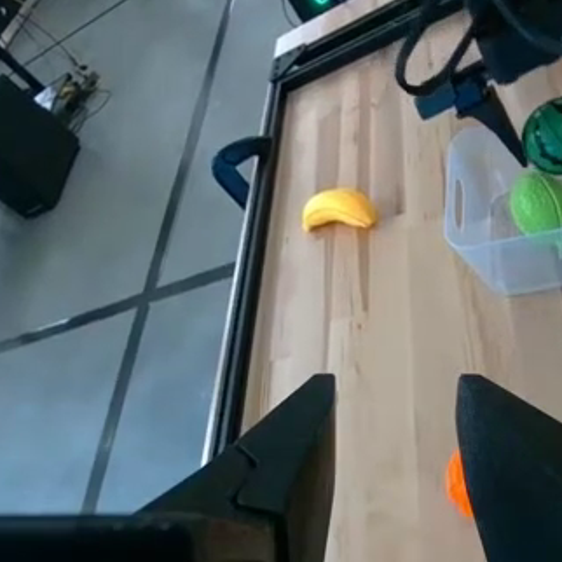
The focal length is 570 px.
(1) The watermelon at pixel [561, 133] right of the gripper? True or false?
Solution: True.
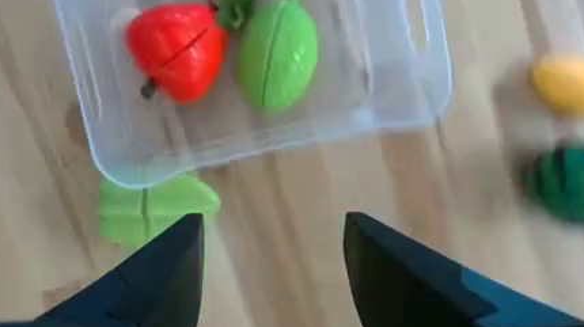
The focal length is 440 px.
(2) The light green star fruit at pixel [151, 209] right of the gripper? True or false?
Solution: False.
